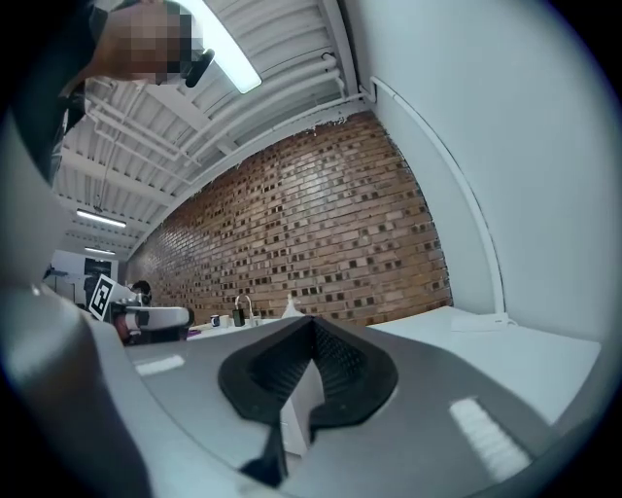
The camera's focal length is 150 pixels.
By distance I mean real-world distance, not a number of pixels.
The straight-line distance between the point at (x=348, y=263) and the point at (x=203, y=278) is 146 cm.
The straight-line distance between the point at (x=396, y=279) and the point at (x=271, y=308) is 87 cm.
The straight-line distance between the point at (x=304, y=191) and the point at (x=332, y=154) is 40 cm.
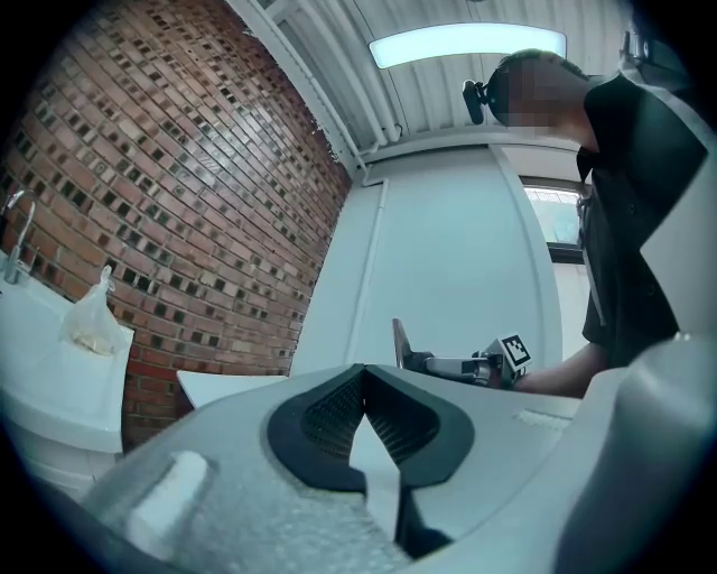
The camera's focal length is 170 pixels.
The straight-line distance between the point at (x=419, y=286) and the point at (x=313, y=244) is 74 cm.
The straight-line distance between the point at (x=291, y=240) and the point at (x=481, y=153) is 172 cm.
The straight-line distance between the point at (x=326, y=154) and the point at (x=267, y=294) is 117 cm.
